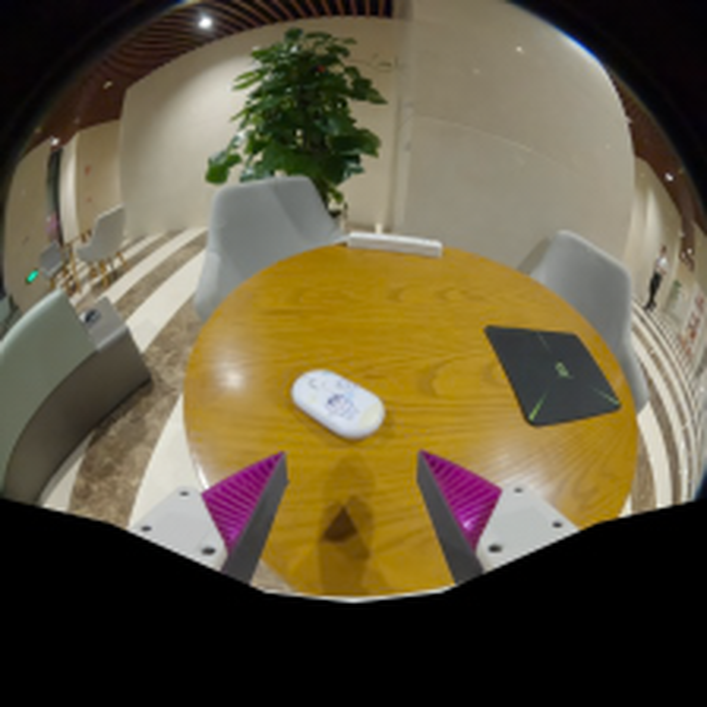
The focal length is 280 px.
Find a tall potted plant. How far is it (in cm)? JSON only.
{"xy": [301, 130], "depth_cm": 119.6}
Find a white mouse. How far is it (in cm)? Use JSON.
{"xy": [336, 402], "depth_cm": 27.7}
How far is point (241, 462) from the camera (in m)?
0.242
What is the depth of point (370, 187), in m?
3.134
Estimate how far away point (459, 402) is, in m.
0.310
